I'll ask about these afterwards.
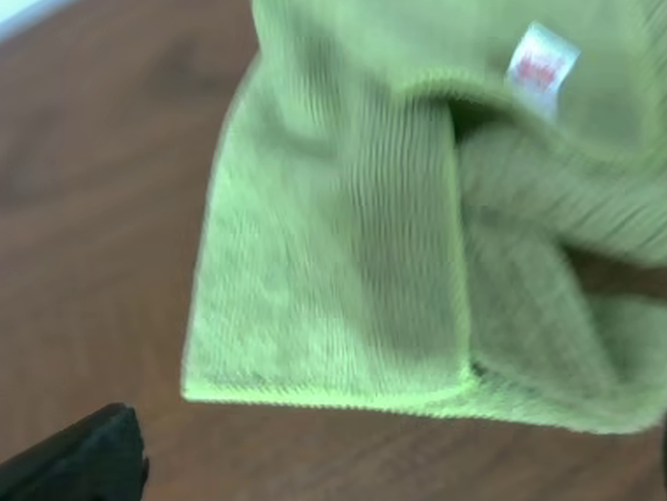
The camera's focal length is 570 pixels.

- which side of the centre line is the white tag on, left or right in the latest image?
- right
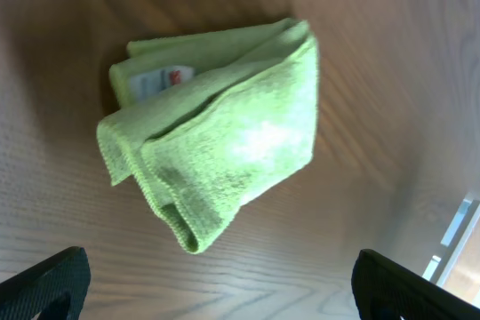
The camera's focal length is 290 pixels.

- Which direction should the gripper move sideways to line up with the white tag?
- left
